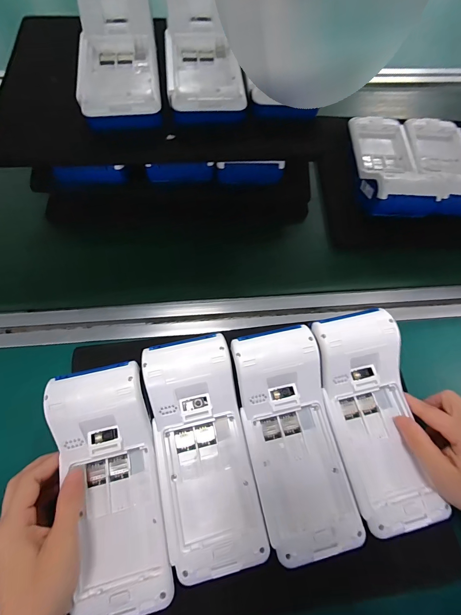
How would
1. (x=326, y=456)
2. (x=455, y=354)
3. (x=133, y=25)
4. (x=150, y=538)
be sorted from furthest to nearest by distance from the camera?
(x=455, y=354)
(x=133, y=25)
(x=326, y=456)
(x=150, y=538)

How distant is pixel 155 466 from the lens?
26.7cm

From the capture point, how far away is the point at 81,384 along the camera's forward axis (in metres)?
0.250

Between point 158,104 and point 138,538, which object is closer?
point 138,538

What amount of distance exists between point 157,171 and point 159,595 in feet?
1.276

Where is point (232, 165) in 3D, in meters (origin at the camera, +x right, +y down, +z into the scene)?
(0.003, -0.159, 0.343)

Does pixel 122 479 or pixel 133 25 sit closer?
pixel 122 479

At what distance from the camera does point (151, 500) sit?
0.849 ft

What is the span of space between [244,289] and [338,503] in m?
0.289

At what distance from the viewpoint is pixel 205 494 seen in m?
0.273

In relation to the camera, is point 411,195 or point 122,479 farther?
point 411,195

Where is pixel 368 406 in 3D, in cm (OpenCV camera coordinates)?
(13.8, 9.9, 30.7)

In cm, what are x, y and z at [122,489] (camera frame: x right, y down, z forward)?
(-9.6, 16.0, 27.0)

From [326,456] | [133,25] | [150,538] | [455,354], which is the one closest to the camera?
[150,538]

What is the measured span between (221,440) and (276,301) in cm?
17.9

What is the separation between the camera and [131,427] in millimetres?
264

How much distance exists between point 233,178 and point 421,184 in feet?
0.750

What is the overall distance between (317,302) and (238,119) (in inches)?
8.86

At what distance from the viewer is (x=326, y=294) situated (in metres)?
0.387

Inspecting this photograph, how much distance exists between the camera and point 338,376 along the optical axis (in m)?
0.290

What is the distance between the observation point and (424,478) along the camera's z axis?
0.900 feet

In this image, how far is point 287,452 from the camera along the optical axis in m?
0.285

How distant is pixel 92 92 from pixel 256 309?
0.936ft
